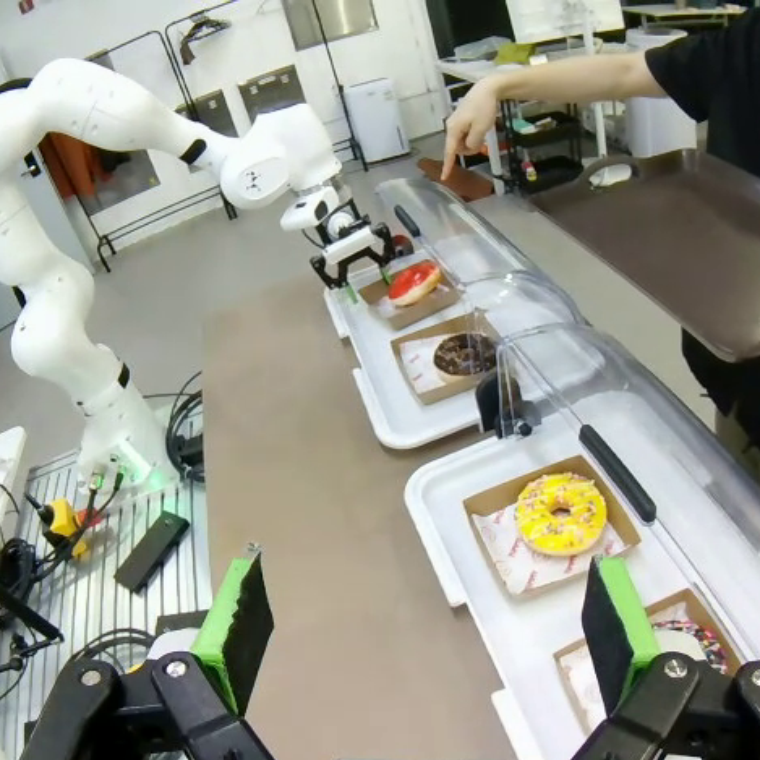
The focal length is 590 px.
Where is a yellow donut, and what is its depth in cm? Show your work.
Location: (569, 533)
Edge pixels: (516, 515), (605, 515)
Size in the image = 605 - 516 = 89 px
True size ≈ 9.1 cm
Distance = focal length * true size / size in the image = 590 * 9.1 / 89 = 60.3 cm
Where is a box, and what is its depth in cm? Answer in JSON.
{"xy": [542, 571], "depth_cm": 55.5}
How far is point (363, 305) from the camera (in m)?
0.98
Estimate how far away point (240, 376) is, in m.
0.94
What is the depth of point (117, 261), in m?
3.95
